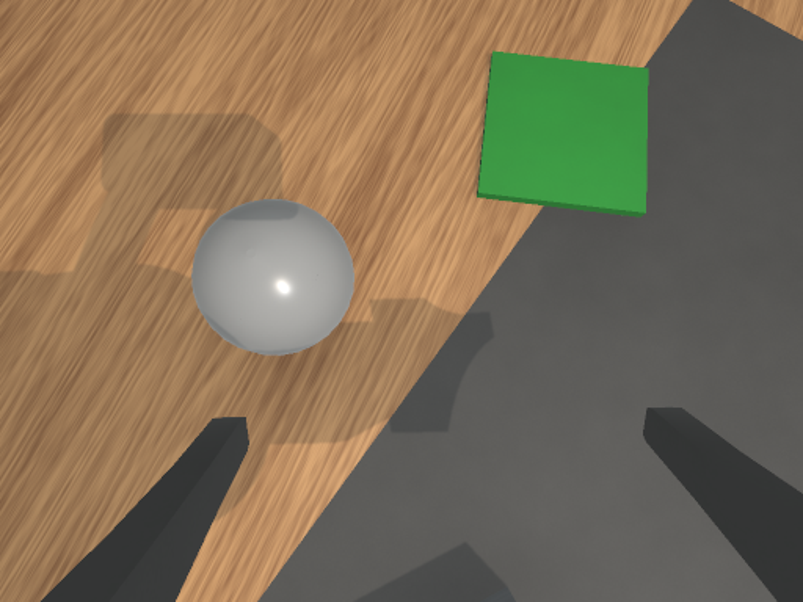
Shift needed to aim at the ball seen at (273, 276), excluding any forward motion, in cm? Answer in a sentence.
Before approaching the ball seen at (273, 276), the arm must first move 5.0 centimeters left and 2.4 centimeters up.
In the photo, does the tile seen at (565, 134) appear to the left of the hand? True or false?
False.
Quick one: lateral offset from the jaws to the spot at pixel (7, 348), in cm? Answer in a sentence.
Centering the tool tip on the spot at pixel (7, 348) calls for a sideways translation of 17.8 centimeters left.
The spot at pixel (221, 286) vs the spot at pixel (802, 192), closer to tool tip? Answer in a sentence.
Comparing the spot at pixel (221, 286) with the spot at pixel (802, 192), the fingertips are nearer to the spot at pixel (221, 286).
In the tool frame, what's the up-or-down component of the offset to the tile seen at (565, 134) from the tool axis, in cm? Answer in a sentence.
In the wrist view, the vertical jog that puts the tool tip in line with the tile seen at (565, 134) is 7.2 centimeters up.
